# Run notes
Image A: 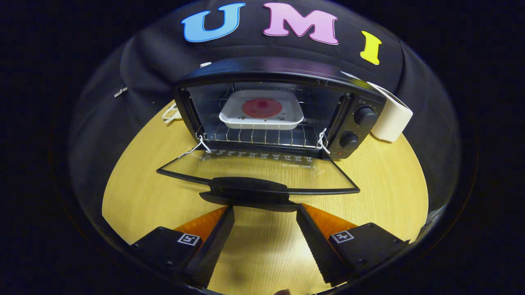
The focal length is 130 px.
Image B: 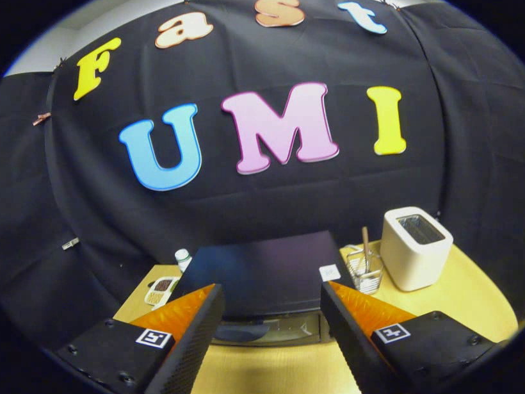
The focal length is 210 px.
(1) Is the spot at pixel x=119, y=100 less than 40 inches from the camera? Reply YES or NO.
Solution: YES
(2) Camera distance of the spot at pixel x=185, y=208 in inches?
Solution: 28.6 inches
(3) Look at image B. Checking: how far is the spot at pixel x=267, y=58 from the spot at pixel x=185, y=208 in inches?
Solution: 25.8 inches
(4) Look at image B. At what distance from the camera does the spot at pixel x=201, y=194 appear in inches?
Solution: 27.8 inches
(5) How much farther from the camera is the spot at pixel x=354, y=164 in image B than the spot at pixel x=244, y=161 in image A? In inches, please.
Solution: 15.6 inches
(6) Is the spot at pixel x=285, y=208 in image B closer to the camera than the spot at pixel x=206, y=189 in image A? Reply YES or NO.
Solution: NO
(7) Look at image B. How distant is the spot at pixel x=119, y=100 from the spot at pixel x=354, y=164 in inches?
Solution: 35.9 inches
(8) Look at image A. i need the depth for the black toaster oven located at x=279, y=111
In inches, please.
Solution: 10.2 inches
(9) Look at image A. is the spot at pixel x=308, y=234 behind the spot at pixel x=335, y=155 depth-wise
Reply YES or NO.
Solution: NO
